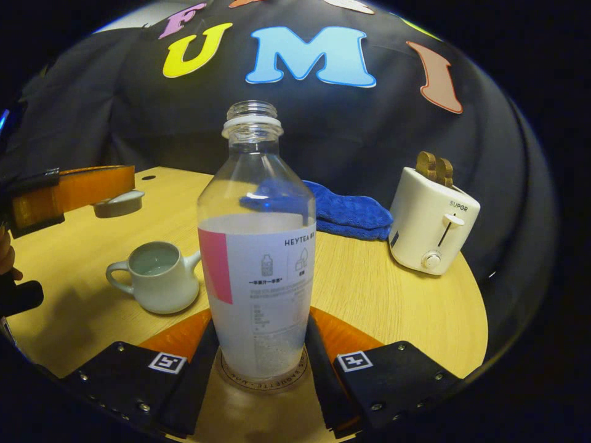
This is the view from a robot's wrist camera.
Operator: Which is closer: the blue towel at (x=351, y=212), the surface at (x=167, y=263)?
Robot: the surface at (x=167, y=263)
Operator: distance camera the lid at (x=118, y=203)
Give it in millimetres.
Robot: approximately 114 mm
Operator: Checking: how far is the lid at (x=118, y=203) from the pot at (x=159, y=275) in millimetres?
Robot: approximately 84 mm
